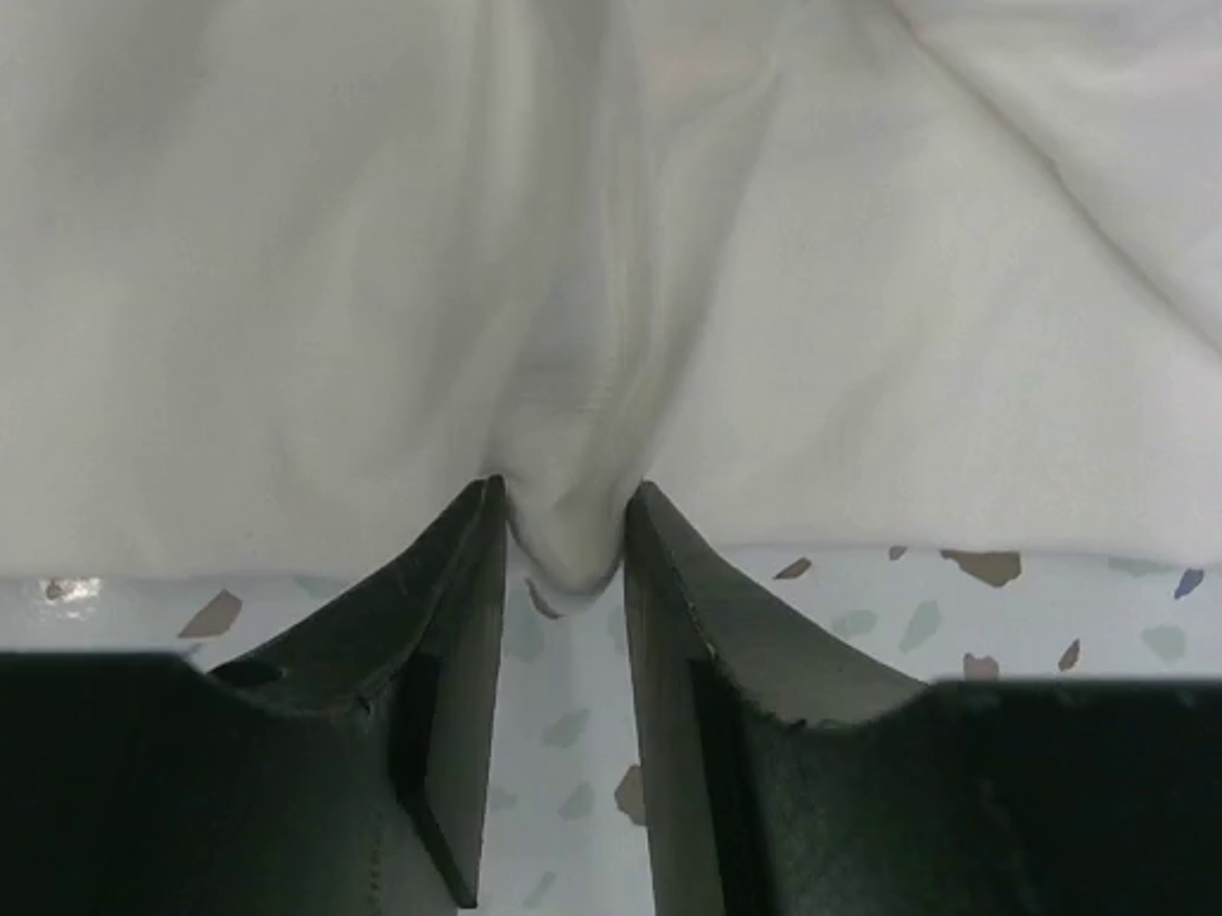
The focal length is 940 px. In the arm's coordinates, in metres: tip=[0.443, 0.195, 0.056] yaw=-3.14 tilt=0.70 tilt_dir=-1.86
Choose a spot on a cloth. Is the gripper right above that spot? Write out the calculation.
Cloth: pixel (288, 174)
Spot straight below the gripper: (518, 447)
Error right in the picture ~ -0.041 m
Error up in the picture ~ 0.051 m
Picture right, in the arm's axes = (cos(yaw), sin(yaw)) = (cos(-3.14), sin(-3.14)) = (-1.000, -0.002)
Picture up, in the arm's axes = (-sin(yaw), cos(yaw)) = (0.002, -1.000)
Move = error right * picture right + error up * picture up = -0.041 * (-1.000, -0.002) + 0.051 * (0.002, -1.000) = (0.041, -0.051) m
New position = tip + move = (0.443, 0.195) + (0.041, -0.051) = (0.484, 0.144) m
Distance to move = sqrt(0.041**2 + (-0.051)**2) = 0.065 m
Lined up (within 0.02 m)? 0.065 >= 0.02, so no
